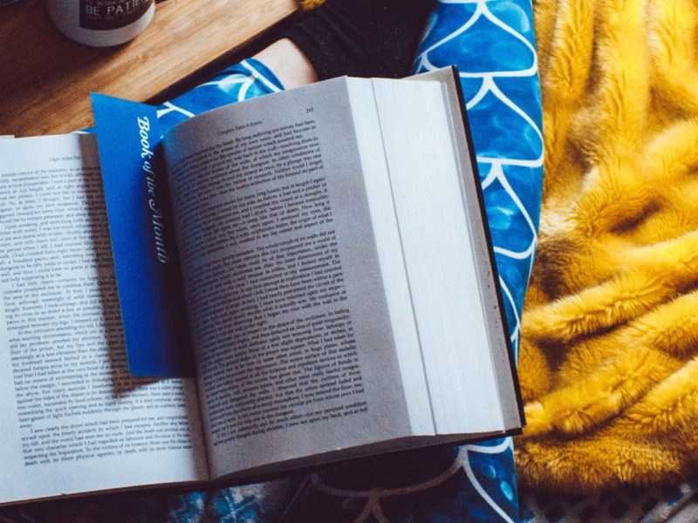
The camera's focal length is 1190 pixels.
Width across the book page at (282, 281), please. (Unit: cm) Answer in JSON.
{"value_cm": 12.1}
How long is the book page at (282, 281) from one end to the other? (Unit: cm) Answer in JSON.
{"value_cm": 22.5}
Range to the book page at (282, 281)? (Unit: cm) Answer in JSON.
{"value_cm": 74.1}
